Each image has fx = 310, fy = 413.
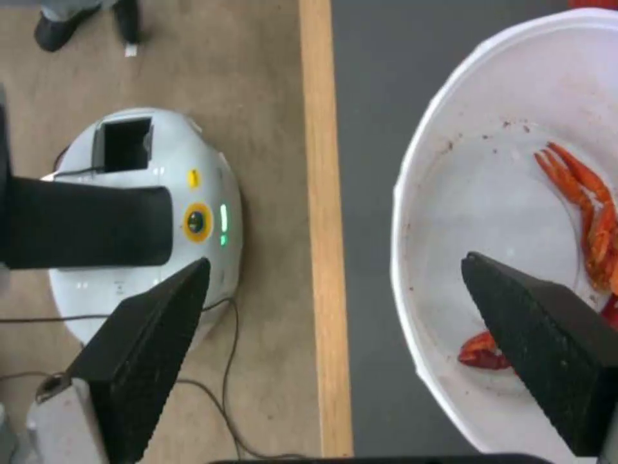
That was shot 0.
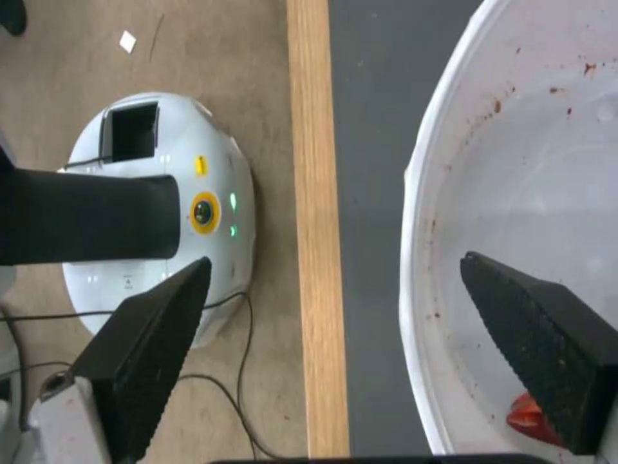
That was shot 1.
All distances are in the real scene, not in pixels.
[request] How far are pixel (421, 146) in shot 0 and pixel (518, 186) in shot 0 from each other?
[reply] 130 mm
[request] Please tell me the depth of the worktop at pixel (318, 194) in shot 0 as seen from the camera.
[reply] 322 mm
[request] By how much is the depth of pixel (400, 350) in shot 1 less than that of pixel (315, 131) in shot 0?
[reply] 106 mm
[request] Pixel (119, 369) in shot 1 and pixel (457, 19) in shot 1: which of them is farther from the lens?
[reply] pixel (457, 19) in shot 1
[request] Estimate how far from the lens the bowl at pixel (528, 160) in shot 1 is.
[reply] 193 mm
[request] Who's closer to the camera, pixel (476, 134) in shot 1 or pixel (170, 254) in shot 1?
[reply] pixel (476, 134) in shot 1
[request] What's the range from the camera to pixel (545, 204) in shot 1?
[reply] 191 mm
